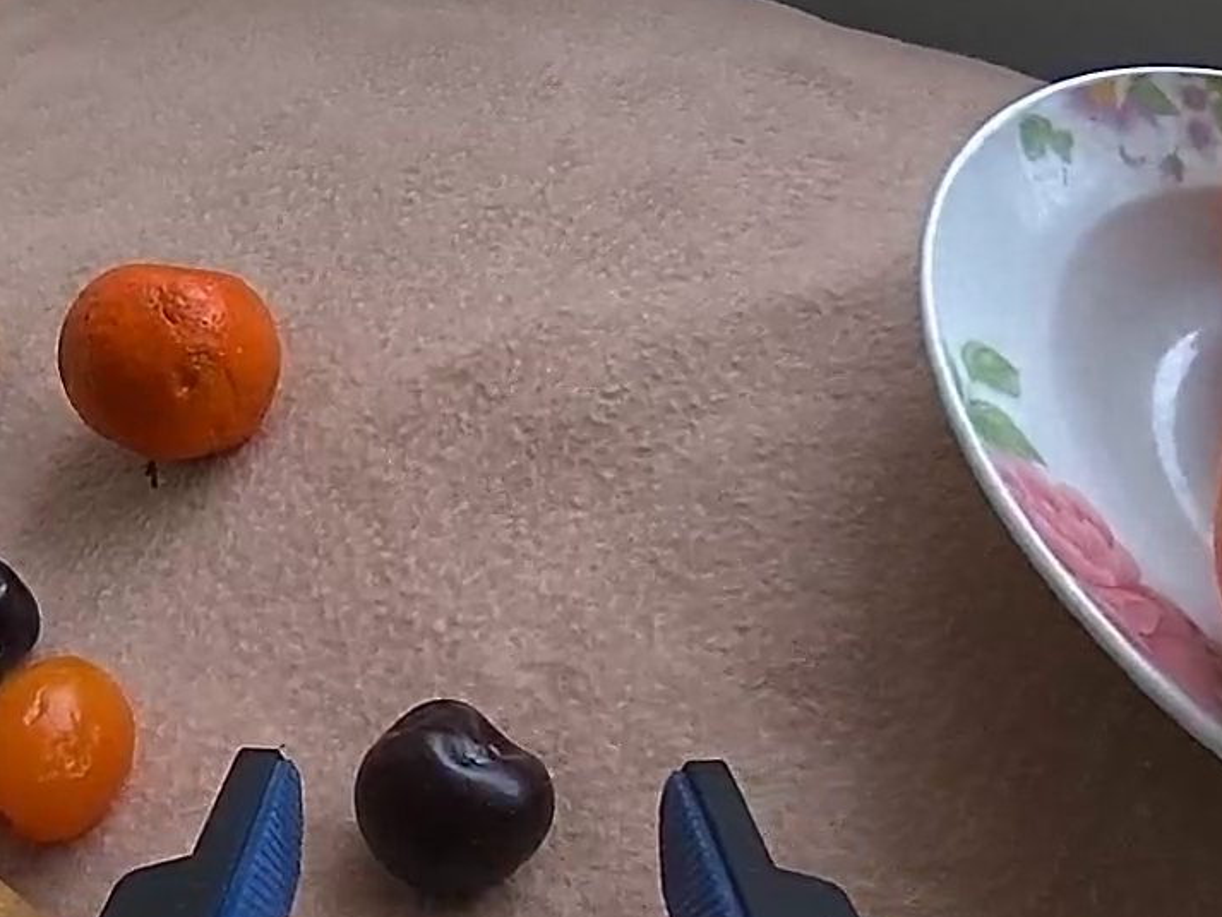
Q: Does the dark cherry at pixel (453, 794) measure over 0.05 metres across?
1. Yes 2. No
A: 2
Q: To get the dark cherry at pixel (453, 794) over to the flowered plate at pixel (1061, 396), would it have to go right or left in the image?
1. left 2. right
A: 2
Q: with the dark cherry at pixel (453, 794) as reference, is the flowered plate at pixel (1061, 396) up or down in the image
1. down 2. up
A: 2
